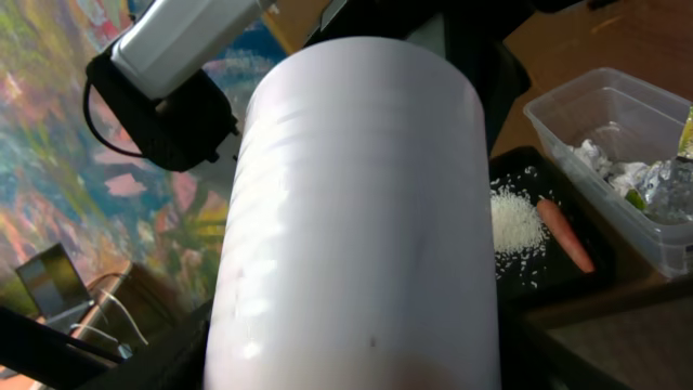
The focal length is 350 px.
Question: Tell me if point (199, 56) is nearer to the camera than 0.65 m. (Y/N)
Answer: Y

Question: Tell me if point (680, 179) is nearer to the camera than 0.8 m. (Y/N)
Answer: Y

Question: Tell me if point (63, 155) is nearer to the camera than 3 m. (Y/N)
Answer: Y

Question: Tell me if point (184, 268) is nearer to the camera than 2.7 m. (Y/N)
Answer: Y

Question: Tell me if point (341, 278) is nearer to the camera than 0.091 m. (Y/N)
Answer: Y

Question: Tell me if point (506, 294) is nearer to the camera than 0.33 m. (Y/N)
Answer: N

